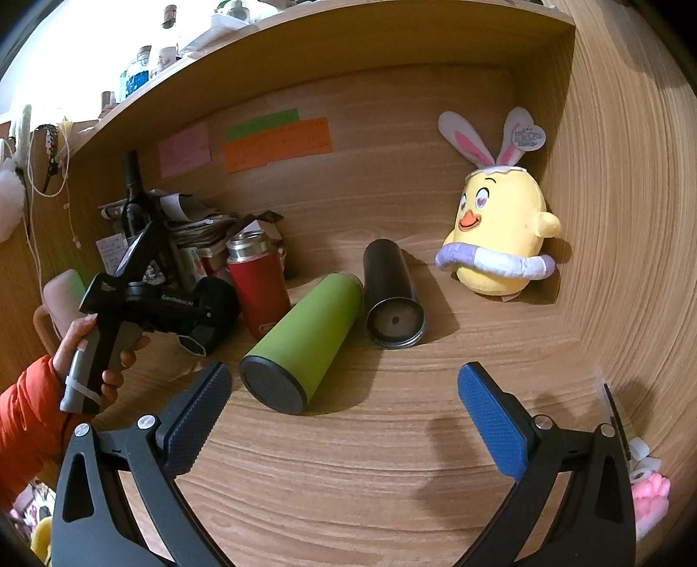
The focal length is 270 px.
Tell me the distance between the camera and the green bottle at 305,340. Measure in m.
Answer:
0.223 m, roughly.
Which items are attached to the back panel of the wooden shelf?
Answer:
Pink, green and orange paper notes
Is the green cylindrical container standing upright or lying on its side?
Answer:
Lying on its side
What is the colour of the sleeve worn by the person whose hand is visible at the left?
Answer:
The sleeve is a bright reddish-orange.
